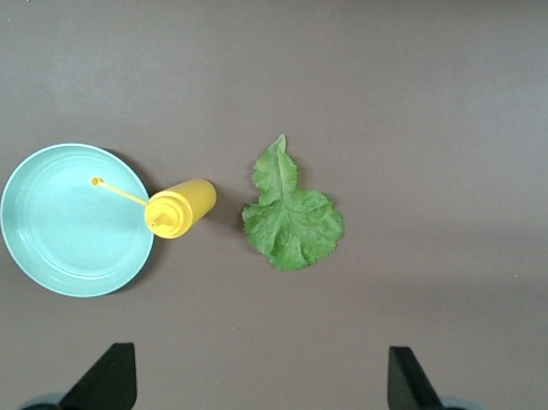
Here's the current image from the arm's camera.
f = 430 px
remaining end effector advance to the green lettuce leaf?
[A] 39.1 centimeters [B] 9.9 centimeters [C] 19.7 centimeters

[A] 39.1 centimeters

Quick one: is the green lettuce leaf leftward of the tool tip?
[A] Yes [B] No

[B] No

